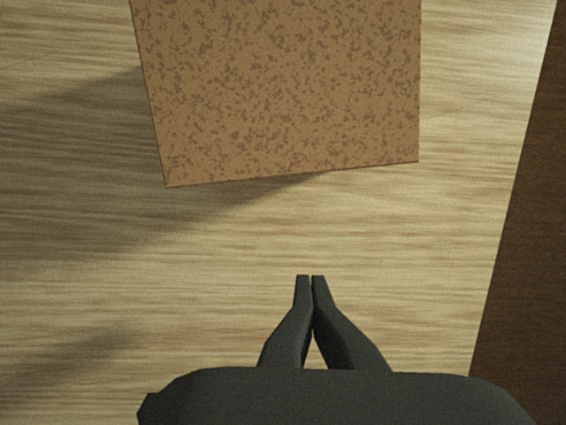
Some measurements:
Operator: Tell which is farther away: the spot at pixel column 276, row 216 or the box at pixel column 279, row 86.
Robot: spot at pixel column 276, row 216
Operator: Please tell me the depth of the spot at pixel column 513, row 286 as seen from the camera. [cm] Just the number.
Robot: 128.0
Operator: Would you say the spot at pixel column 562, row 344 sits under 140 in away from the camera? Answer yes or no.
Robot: Yes.
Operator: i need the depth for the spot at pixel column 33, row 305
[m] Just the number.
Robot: 0.164
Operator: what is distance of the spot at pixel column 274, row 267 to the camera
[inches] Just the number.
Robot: 6.7
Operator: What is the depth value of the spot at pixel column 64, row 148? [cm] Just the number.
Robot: 14.6
